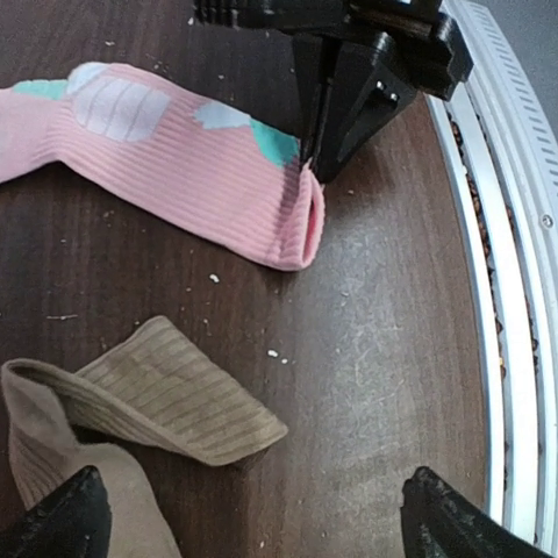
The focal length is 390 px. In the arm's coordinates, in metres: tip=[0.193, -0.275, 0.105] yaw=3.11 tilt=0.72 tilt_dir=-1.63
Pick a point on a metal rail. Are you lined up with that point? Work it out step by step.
Metal rail: pixel (522, 303)
Spot straight below the gripper: (251, 456)
Gap right in the image ≈ 0.178 m
Gap up in the image ≈ 0.080 m
Image right, in the arm's axes = (cos(yaw), sin(yaw)) = (cos(3.11), sin(3.11)) = (-1.000, 0.032)
Image up, in the arm's axes = (-sin(yaw), cos(yaw)) = (-0.032, -1.000)
Move = gap right × image right + gap up × image up = 0.178 × (-1.000, 0.032) + 0.080 × (-0.032, -1.000) = (-0.181, -0.074) m
Target = tip + move = (0.193, -0.275) + (-0.181, -0.074) = (0.012, -0.349) m
Distance to move = √((-0.181)² + (-0.074)²) = 0.196 m
Lined up (within 0.02 m)? 0.196 ≥ 0.02, so no
